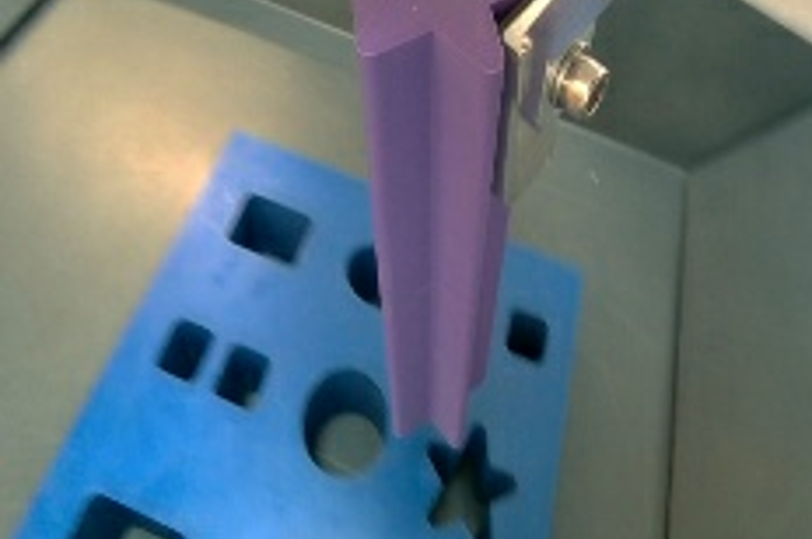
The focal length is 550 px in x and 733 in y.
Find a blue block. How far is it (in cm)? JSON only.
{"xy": [211, 474], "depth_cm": 25.9}
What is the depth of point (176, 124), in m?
0.416
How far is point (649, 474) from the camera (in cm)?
33.5
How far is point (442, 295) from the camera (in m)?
0.160
